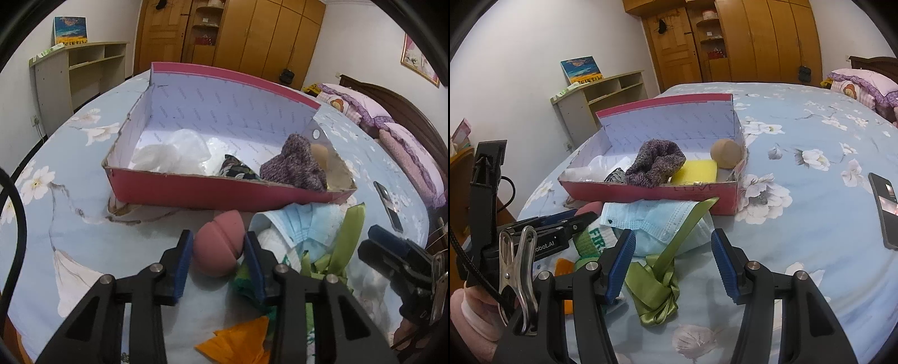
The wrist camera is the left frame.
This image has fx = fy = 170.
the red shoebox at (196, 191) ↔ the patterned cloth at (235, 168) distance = 0.040 m
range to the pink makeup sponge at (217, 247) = 0.110 m
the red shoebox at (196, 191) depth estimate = 0.136 m
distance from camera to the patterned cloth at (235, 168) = 0.149 m
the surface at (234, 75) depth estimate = 0.202 m
